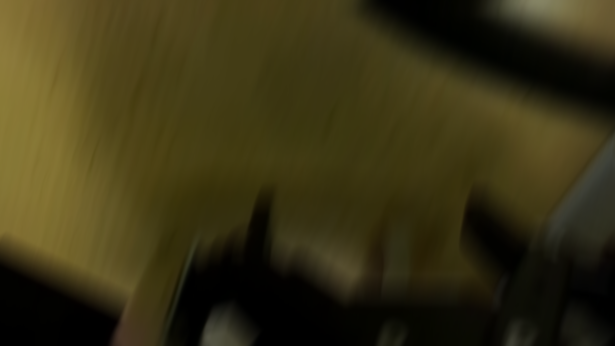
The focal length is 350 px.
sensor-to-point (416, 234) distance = 186 millimetres
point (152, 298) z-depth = 93 millimetres
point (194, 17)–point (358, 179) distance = 114 millimetres
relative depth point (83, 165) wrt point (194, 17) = 36 millimetres
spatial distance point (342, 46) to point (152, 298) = 130 millimetres
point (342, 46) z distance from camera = 165 millimetres
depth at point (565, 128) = 160 millimetres
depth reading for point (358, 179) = 183 millimetres
